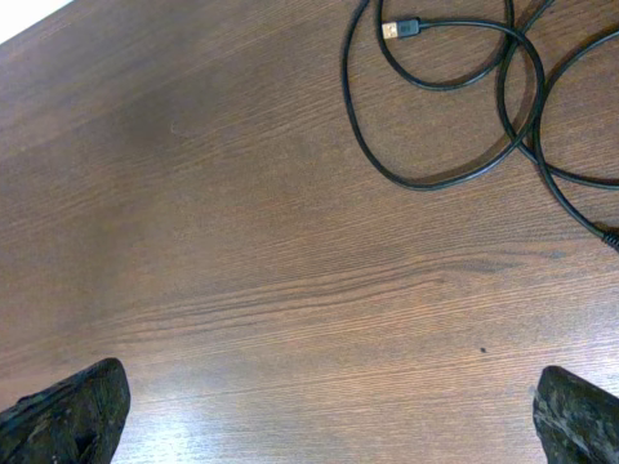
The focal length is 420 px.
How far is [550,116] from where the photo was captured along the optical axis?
0.328m

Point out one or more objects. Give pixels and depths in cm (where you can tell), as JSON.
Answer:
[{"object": "cables", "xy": [522, 143]}, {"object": "desk", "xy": [250, 259], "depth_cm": 43.5}]

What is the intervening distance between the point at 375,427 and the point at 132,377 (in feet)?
0.952

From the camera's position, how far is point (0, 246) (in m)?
0.579

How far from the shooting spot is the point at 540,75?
0.323 metres

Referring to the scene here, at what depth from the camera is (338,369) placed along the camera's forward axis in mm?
402

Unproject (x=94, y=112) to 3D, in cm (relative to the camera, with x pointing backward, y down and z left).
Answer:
(-51.2, -14.2, 25.4)

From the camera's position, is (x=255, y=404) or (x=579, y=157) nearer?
(x=579, y=157)

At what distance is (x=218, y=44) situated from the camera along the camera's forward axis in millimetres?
445

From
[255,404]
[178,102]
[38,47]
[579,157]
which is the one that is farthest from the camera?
[38,47]

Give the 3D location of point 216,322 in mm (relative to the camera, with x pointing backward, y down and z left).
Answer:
(-453, 97, 99)

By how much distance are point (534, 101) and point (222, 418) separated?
16.96 inches

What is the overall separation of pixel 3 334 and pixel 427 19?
0.645 metres

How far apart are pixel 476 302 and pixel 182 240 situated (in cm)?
30.9

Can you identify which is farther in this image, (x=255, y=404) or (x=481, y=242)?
(x=255, y=404)

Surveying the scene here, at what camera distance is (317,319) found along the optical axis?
409mm

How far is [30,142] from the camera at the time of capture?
0.554m

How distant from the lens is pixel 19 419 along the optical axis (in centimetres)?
6.8
